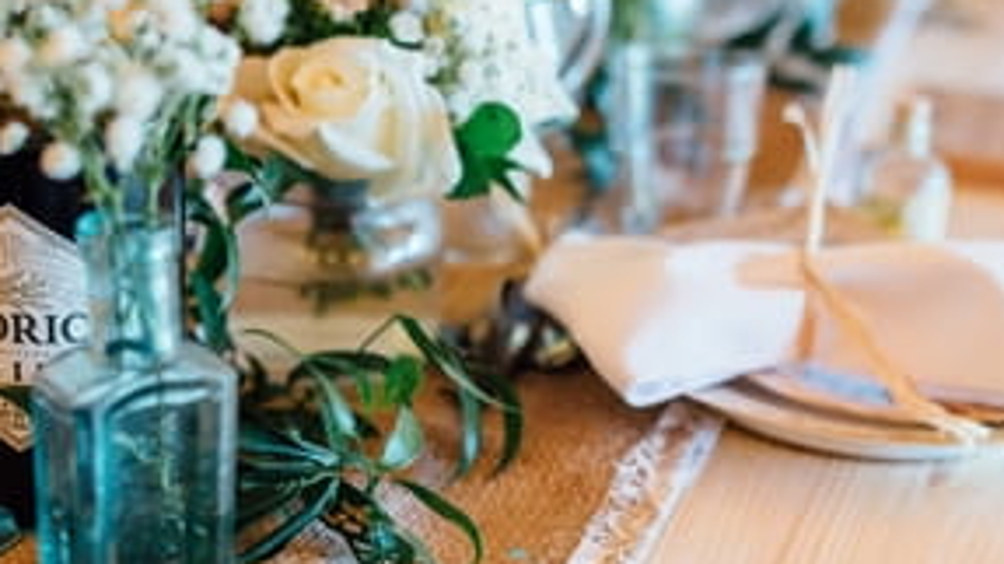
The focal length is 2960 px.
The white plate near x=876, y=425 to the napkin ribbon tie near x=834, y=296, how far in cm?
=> 5.6
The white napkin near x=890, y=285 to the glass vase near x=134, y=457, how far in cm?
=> 36.5
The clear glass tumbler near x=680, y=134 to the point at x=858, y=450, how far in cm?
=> 29.7
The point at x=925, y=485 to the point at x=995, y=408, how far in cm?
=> 4.7
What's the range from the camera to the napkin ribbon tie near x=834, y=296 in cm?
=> 116.8
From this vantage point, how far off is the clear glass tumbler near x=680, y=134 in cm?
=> 139.8
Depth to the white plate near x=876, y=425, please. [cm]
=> 114.9
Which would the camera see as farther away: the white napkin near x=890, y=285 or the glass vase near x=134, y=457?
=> white napkin
